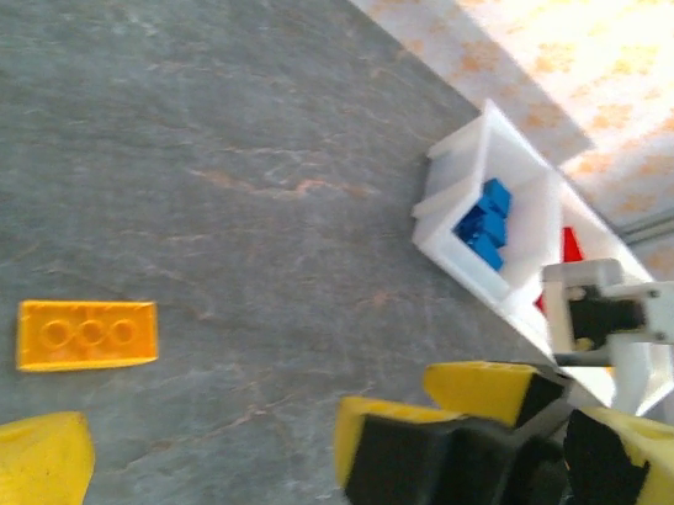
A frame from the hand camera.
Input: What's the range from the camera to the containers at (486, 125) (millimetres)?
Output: ~474 mm
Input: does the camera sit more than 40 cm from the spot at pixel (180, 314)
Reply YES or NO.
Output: NO
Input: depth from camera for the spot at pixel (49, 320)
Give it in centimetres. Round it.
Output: ~23 cm
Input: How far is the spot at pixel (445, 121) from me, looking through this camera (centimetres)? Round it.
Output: ~59 cm
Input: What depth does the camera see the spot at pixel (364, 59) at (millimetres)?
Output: ~524 mm
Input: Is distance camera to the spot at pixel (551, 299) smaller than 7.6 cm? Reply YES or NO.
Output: NO
